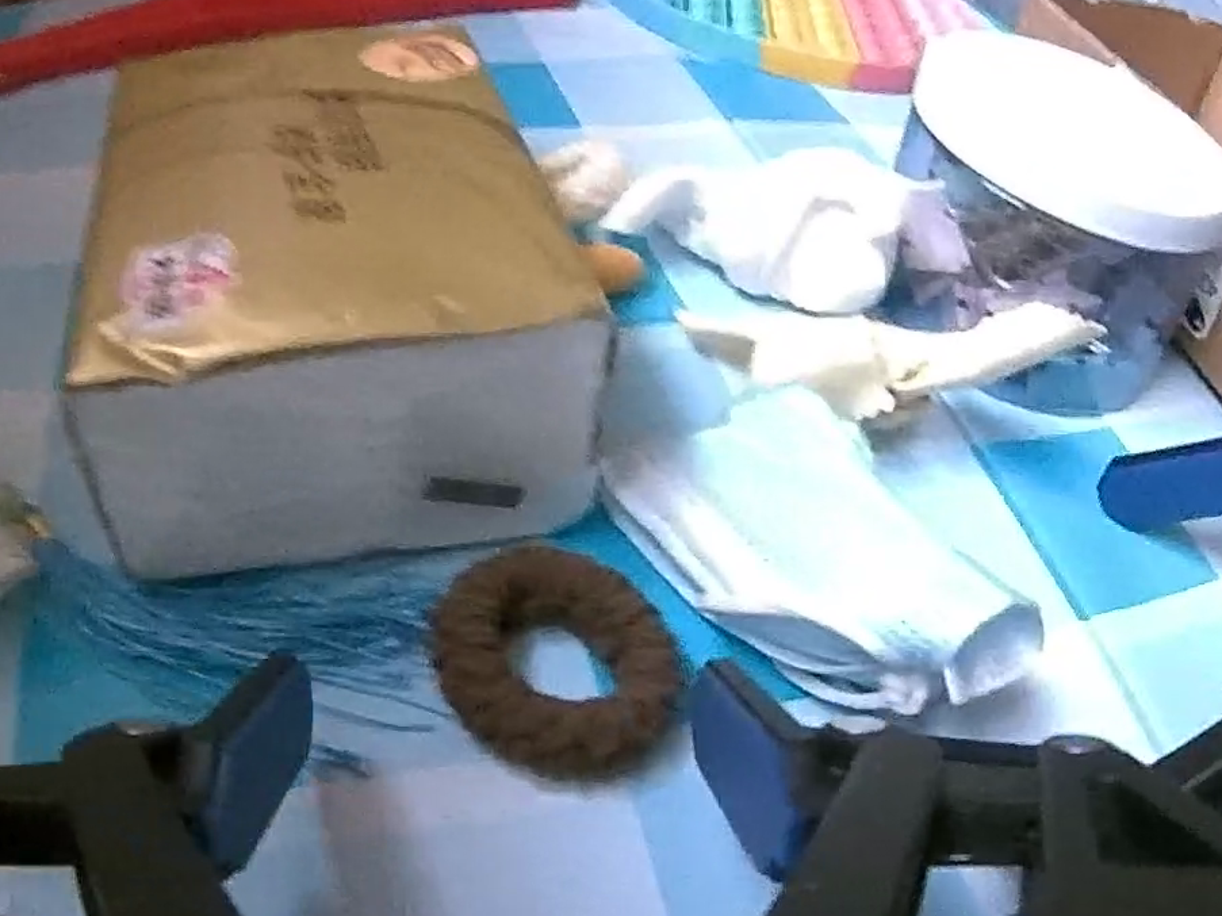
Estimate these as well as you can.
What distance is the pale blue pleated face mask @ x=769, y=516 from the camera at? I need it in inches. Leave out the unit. 7.1
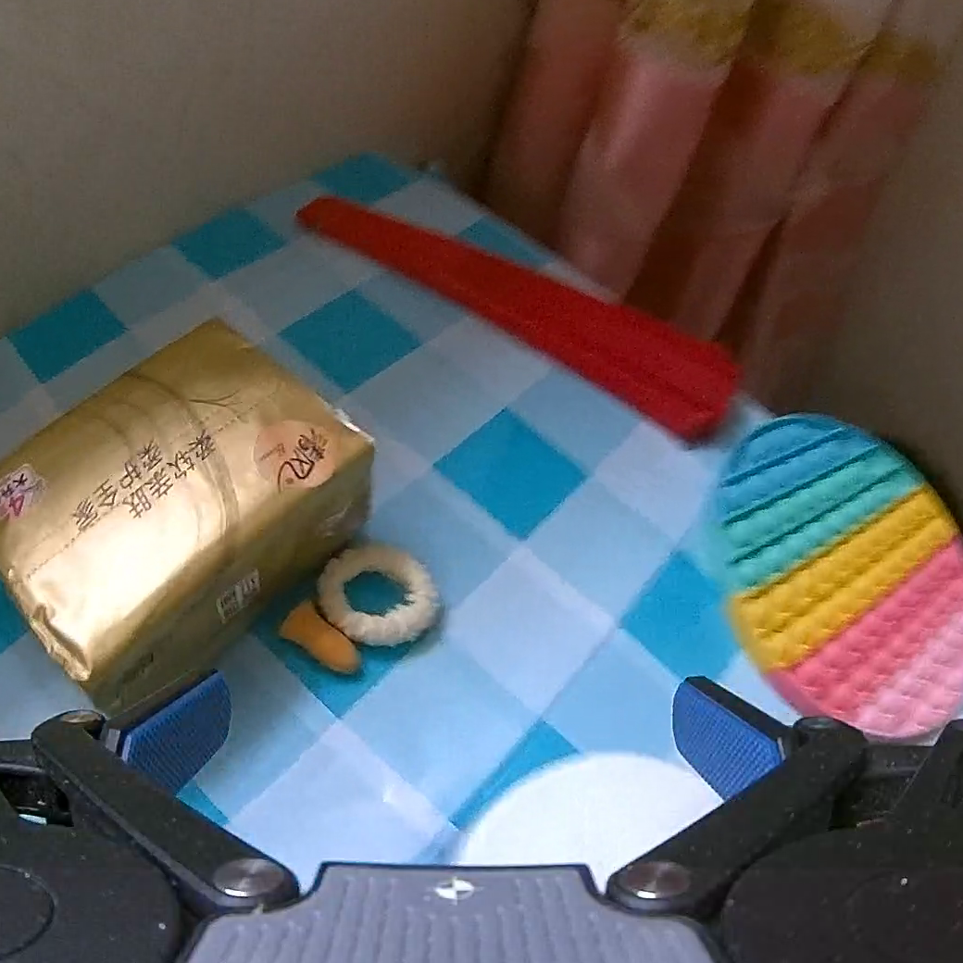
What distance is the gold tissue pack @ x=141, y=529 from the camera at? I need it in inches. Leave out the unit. 8.1
